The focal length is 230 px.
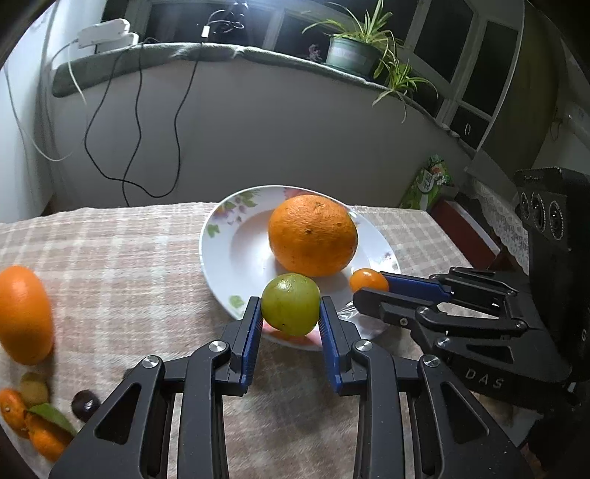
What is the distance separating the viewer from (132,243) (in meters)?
0.176

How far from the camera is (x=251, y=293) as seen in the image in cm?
16.2

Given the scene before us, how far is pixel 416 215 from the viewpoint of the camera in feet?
1.232

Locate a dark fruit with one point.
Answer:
[85, 404]

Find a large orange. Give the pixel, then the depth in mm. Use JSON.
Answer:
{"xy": [312, 235], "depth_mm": 159}

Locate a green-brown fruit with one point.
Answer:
(34, 389)

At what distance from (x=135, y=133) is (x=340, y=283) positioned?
47.2 centimetres

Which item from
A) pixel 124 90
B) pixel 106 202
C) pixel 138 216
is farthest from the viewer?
pixel 106 202

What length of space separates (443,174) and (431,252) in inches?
22.29

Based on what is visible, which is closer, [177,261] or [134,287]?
[134,287]

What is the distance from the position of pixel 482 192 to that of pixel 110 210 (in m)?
1.375

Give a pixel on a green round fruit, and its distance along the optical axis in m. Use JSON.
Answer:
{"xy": [290, 304], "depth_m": 0.108}

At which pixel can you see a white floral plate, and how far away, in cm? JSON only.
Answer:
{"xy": [225, 243], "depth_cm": 17.9}

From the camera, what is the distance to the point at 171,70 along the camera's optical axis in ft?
0.949

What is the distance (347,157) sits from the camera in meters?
0.605

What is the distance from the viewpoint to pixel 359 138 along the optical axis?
568 mm

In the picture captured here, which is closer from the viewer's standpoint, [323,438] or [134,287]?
[323,438]

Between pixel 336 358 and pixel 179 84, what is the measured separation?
0.487 metres

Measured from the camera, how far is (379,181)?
72.2cm

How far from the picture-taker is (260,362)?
0.141m

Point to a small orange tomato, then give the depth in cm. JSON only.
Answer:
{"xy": [368, 281], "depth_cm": 14.7}

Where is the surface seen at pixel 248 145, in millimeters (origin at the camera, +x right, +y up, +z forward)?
(-98, 231, 488)

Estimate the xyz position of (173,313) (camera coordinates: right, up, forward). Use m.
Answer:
(-0.087, -0.051, 0.147)
